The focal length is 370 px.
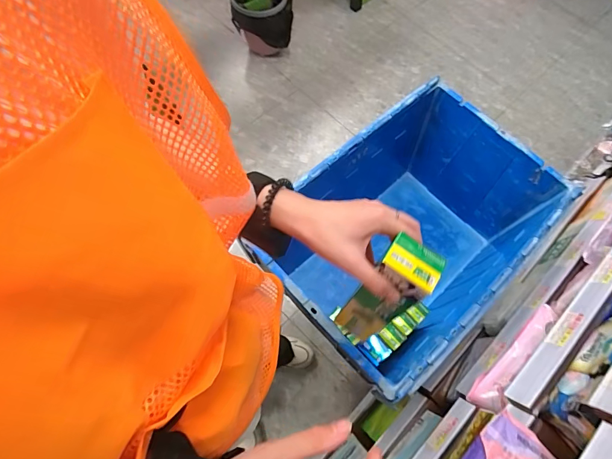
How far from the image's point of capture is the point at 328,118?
174.9 cm

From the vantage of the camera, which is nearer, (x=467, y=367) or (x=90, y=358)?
(x=90, y=358)

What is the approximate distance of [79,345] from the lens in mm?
209

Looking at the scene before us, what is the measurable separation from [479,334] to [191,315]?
808 millimetres

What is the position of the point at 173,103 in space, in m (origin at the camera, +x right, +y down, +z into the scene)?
(-0.083, -0.081, 0.246)

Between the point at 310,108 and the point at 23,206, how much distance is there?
172.9cm

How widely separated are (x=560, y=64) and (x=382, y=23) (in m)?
0.96

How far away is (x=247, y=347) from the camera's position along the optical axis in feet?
1.42

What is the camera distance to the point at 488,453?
39.4cm

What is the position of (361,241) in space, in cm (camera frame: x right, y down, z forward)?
(5.6, 1.2, 36.2)

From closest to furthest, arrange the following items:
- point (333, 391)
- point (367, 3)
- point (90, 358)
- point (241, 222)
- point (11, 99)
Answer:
1. point (11, 99)
2. point (90, 358)
3. point (241, 222)
4. point (333, 391)
5. point (367, 3)

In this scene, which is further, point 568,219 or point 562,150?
point 562,150

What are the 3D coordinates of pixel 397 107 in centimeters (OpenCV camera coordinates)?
(20.3, -26.6, 78.3)

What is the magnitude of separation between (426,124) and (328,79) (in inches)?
44.43

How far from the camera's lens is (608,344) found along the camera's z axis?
40.3 centimetres

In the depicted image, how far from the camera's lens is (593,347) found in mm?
426

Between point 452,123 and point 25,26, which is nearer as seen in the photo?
point 25,26

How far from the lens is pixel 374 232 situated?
0.36 meters

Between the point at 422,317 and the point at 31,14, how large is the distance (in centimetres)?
72.9

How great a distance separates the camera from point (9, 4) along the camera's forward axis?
169 mm

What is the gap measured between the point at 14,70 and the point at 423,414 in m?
0.88

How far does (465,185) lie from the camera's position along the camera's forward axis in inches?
37.41

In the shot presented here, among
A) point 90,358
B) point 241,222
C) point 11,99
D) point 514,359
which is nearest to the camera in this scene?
point 11,99
